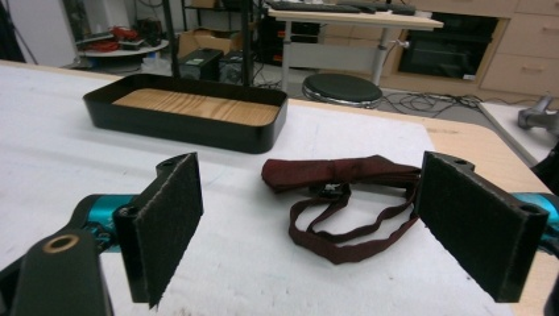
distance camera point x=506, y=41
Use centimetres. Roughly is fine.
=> Roughly 205 cm.
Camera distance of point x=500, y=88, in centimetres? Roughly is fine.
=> Approximately 221 cm.
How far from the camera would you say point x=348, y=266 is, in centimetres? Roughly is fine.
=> Depth: 17 cm.
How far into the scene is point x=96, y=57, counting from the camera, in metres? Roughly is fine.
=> It's about 2.38 m away.
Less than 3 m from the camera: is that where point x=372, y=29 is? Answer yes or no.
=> Yes.
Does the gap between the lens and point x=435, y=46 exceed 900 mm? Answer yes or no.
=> Yes.
